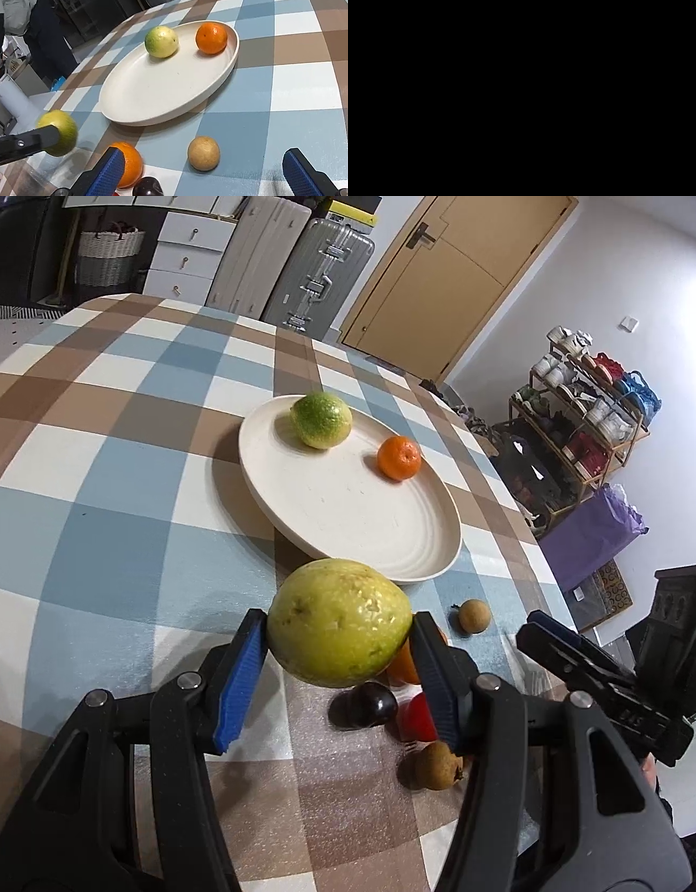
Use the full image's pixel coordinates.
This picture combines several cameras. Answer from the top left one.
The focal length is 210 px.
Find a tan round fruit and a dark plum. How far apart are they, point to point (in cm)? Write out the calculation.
Tan round fruit: at (203, 153), depth ≈ 14.8 cm
Dark plum: at (147, 192), depth ≈ 14.0 cm
Difference in the image plane ≈ 5.1 cm
Depth difference = 14.8 − 14.0 = 0.8 cm
Straight-line distance = √(difference in the image plane² + depth difference²) = √(5.1² + 0.8²) = 5.2 cm
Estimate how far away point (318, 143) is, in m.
0.14
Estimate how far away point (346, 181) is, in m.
0.11
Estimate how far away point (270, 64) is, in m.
0.22
